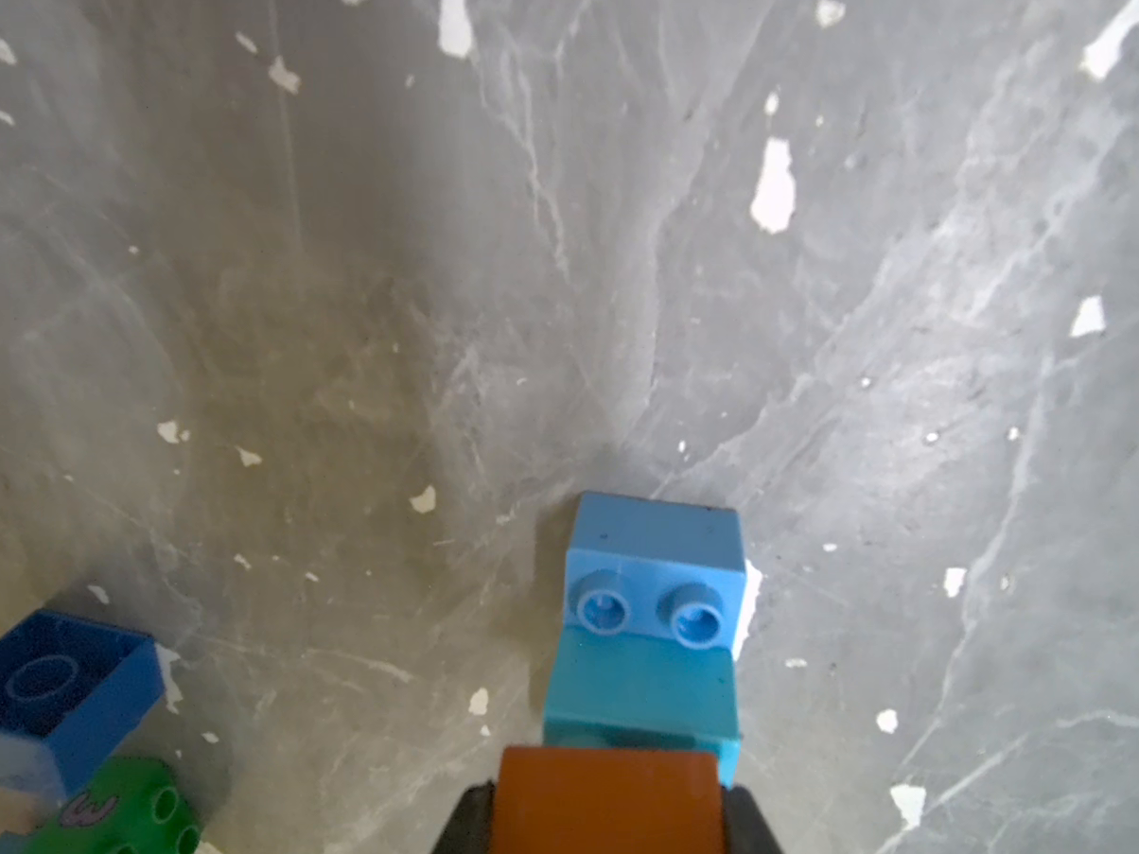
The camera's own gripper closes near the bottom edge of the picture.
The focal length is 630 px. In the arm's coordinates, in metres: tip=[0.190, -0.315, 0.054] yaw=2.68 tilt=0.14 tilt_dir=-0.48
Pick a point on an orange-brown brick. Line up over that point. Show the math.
Orange-brown brick: at (605, 839)
Where the gripper would land: (590, 825)
Gap right in the image ~ 0.004 m
Gap up in the image ~ 0.013 m (measured in the arm's xy plane; from this camera angle, the point appears below the landing spot)
Image right, in the arm's axes = (cos(yaw), sin(yaw)) = (cos(2.68), sin(2.68)) = (-0.895, 0.445)
Image up, in the arm's axes = (-sin(yaw), cos(yaw)) = (-0.445, -0.895)
Move = gap right * image right + gap up * image up = 0.004 * (-0.895, 0.445) + 0.013 * (-0.445, -0.895) = (-0.009, -0.010) m
New position = tip + move = (0.190, -0.315) + (-0.009, -0.010) = (0.181, -0.325) m
Length of the move = sqrt((-0.009)**2 + (-0.010)**2) = 0.013 m
Already lined up (within 0.02 m)? 0.013 < 0.02, so yes
